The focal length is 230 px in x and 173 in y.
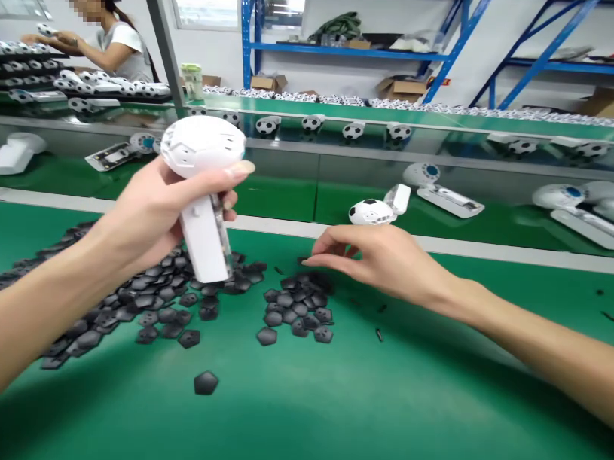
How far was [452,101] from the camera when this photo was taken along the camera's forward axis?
8.241 ft

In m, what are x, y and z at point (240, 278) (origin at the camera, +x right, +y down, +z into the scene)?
(-0.083, 0.078, 0.287)

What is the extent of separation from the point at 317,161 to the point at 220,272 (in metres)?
0.498

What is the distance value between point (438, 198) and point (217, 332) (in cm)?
47.7

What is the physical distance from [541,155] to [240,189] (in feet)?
3.872

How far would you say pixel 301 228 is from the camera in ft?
1.248

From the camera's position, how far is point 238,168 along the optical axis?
0.496 ft

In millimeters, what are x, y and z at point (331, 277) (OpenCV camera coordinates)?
(28, 78, 312)

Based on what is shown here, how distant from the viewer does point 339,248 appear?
0.286 meters

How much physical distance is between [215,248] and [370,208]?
10.20 inches

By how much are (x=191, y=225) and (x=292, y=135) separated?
76.7 cm

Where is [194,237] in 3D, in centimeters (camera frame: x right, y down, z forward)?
(-8.8, 0.8, 17.4)

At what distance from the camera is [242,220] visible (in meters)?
0.364

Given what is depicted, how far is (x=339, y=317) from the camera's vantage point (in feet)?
0.910

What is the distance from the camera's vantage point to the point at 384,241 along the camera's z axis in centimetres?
22.4

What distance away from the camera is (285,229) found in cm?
37.2

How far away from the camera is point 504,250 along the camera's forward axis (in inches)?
15.97
